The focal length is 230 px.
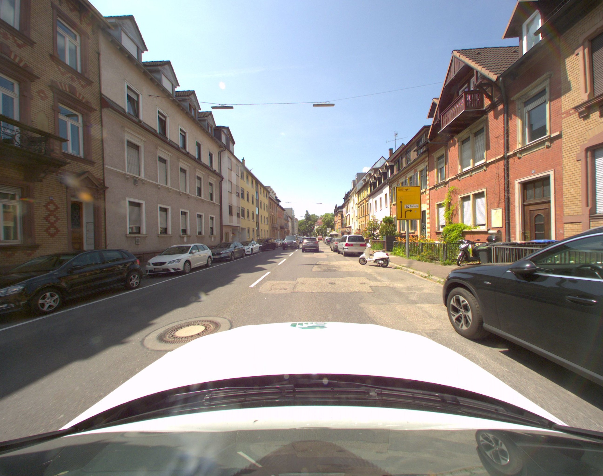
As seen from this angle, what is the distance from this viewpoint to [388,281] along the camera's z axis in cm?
775

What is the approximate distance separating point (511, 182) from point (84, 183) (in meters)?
18.8

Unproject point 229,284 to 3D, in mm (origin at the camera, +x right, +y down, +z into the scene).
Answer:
(-2668, 1643, 7876)

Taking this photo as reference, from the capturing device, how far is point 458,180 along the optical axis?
13.5m

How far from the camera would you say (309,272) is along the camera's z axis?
9.97 m

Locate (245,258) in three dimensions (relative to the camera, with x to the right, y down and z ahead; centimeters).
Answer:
(-524, 183, 1946)

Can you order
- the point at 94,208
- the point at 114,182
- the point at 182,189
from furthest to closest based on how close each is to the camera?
the point at 182,189 > the point at 114,182 > the point at 94,208

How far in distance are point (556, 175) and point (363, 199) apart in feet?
109

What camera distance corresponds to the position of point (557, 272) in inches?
95.2

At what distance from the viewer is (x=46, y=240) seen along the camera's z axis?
8.56 metres

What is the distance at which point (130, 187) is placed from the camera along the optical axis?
12466mm

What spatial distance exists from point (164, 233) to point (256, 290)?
12.4 meters

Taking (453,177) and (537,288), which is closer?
(537,288)

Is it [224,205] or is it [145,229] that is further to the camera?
[224,205]

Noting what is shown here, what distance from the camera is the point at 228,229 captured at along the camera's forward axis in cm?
2653

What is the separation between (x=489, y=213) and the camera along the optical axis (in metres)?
11.1

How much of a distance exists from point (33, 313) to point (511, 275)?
8882 mm

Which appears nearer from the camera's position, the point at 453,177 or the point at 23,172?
the point at 23,172

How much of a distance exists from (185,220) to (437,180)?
19.3 metres

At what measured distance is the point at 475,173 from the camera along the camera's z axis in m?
12.0

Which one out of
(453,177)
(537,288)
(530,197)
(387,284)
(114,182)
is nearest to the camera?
(537,288)

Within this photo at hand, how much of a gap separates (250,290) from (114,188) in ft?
33.3

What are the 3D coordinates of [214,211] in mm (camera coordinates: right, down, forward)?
(-9275, -2508, 22927)
